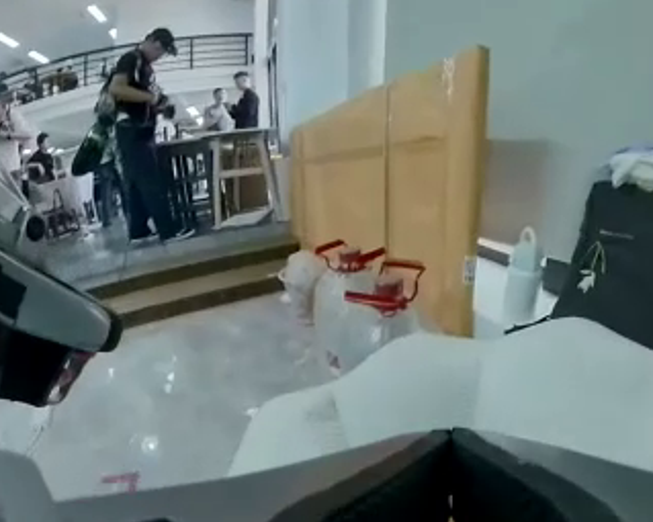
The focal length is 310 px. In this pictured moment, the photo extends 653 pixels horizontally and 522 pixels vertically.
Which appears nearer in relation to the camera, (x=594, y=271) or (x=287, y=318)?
(x=594, y=271)

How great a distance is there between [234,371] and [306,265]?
537 millimetres

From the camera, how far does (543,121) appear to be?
0.618m

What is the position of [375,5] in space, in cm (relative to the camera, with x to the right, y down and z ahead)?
(12.4, -113.5, 118.9)

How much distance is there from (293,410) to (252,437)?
8.8 centimetres

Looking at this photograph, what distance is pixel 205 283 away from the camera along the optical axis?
201.5 cm

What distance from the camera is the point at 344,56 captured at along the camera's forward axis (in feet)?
4.178

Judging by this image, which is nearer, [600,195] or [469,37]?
[600,195]

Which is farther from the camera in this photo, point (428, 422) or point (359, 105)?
point (359, 105)

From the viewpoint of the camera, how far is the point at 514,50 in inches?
25.58

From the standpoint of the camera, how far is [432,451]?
0.276 ft

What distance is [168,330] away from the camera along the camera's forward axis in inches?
67.18

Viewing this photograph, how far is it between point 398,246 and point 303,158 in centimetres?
129.6

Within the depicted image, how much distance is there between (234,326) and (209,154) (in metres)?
1.586

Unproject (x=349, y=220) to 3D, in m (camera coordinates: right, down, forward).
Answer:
(0.092, -0.176, 1.362)

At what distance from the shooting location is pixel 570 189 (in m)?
0.578

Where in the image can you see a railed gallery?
(205, 152)

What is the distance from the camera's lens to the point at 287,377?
123.3cm
